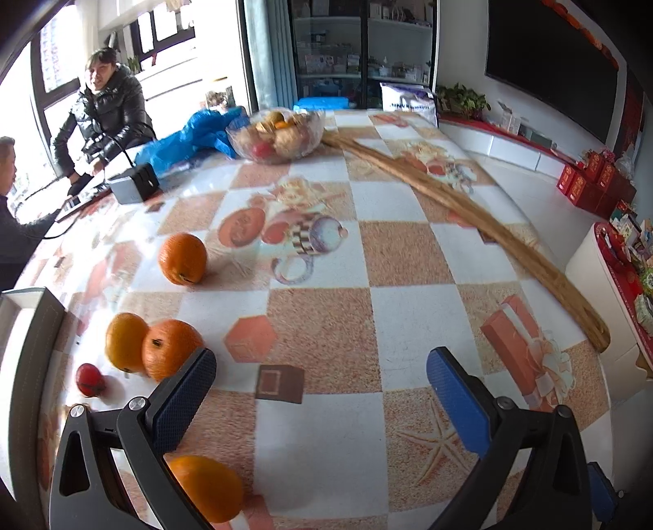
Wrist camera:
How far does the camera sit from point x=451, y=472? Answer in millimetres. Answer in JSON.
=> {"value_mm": 83}
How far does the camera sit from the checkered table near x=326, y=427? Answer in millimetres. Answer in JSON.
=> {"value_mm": 106}
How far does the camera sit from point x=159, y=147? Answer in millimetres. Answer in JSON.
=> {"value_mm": 268}
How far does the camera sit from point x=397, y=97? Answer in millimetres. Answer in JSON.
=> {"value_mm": 1128}
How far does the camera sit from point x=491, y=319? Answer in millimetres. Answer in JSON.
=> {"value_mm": 135}
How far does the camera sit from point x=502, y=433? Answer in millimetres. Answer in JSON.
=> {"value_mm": 49}
